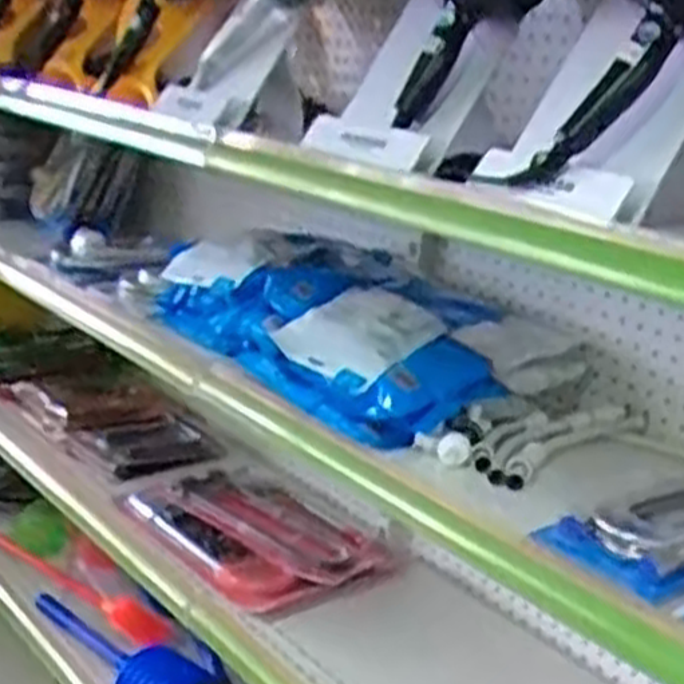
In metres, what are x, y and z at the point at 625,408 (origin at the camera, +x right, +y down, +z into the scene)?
(0.357, 0.084, 1.261)

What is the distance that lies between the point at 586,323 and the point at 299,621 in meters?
0.605

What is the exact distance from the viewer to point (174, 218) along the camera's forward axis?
6.042ft

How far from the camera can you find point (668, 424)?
1.225 meters

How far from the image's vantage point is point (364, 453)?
1115mm

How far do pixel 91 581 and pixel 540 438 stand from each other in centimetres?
132.8

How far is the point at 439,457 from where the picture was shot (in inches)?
42.91

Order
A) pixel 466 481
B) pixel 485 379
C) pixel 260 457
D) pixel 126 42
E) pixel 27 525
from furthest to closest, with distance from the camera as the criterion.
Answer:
1. pixel 27 525
2. pixel 260 457
3. pixel 126 42
4. pixel 485 379
5. pixel 466 481

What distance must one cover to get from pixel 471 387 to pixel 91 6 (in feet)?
2.998

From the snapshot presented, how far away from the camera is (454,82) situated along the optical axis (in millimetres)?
1091

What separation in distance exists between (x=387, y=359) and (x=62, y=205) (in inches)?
46.35

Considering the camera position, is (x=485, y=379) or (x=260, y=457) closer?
(x=485, y=379)

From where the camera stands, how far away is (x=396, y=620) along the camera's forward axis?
147.6cm

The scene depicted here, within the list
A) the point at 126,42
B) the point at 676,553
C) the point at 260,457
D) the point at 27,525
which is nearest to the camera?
the point at 676,553

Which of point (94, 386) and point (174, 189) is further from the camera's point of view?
point (94, 386)

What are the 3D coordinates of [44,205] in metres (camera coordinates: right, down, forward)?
(-0.659, -0.303, 2.256)

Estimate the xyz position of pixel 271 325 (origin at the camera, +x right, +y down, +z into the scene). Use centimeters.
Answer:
(-9.1, -2.1, 130.3)

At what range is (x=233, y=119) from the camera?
1345 mm

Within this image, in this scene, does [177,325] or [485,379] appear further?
[177,325]

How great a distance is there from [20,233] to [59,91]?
84.9 cm

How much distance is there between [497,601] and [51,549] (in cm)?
117.5

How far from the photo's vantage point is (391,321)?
125.0 centimetres

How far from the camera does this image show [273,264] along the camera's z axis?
4.619 ft
